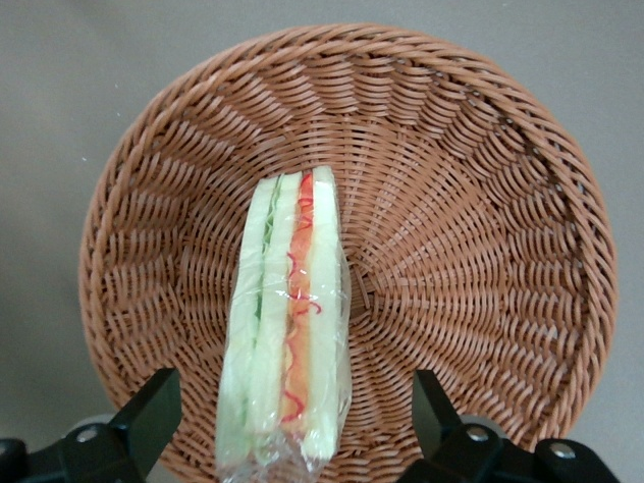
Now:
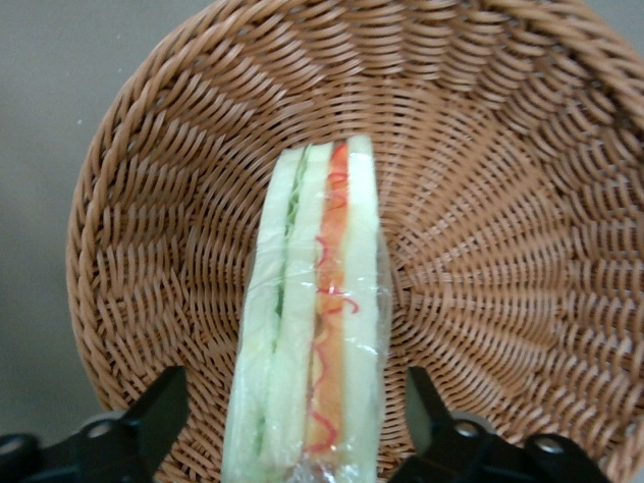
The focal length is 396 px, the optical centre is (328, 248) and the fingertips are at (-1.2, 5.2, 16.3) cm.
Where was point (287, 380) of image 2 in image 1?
[264, 367]
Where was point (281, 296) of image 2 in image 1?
[260, 302]
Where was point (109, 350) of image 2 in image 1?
[117, 355]
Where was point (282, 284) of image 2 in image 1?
[260, 293]
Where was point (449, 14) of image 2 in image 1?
[389, 68]
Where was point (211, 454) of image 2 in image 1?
[208, 443]
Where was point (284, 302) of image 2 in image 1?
[262, 307]
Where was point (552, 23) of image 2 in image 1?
[468, 77]
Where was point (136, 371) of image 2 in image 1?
[140, 373]
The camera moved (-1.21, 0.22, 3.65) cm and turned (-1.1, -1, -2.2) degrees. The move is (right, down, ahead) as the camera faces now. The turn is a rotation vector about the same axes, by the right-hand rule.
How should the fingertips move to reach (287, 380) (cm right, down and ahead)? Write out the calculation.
Match in image 1: (264, 367)
Lens distortion: small
With the camera's turn undone = (264, 367) rotated by (1.1, 1, 2.2) degrees = (267, 356)
Parallax in y = 356 − 380 = -24 px
Pixels from centre = 356 − 248 = 108 px
Depth = (focal length × move down − pixels from centre × move ahead) / parallax = (396 × 0.22 − 108 × 3.65) / (-24) = (87.12 − 394.2) / (-24) = -307.08 / (-24) = 12.8 cm
Right of the camera = (x − centre x) × depth / focal length = (287 − 328) × 12.8 / 396 = -1.3 cm
Down from the camera = (y − centre y) × depth / focal length = (380 − 248) × 12.8 / 396 = 4.3 cm
From the fingertips = (right, down, depth) − fingertips = (-1.3, 4.3, 12.8) − (-1.2, 5.2, 16.3) = (-0.1, -0.9, -3.5) cm
Between the fingers? maybe
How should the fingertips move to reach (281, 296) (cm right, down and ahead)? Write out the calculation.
Match in image 1: (260, 302)
Lens distortion: small
With the camera's turn undone = (260, 302) rotated by (1.1, 1, 2.2) degrees = (265, 292)
Parallax in x = 265 − 281 = -16 px
Pixels from centre = 265 − 328 = -63 px
Depth = (focal length × move right − pixels from centre × move ahead) / parallax = (396 × (-1.21) − (-63) × 3.65) / (-16) = (-479.16 − (-229.95)) / (-16) = -249.21 / (-16) = 15.6 cm
Right of the camera = (x − centre x) × depth / focal length = (281 − 328) × 15.6 / 396 = -1.9 cm
Down from the camera = (y − centre y) × depth / focal length = (296 − 248) × 15.6 / 396 = 1.9 cm
From the fingertips = (right, down, depth) − fingertips = (-1.9, 1.9, 15.6) − (-1.2, 5.2, 16.3) = (-0.7, -3.3, -0.7) cm
Between the fingers? no
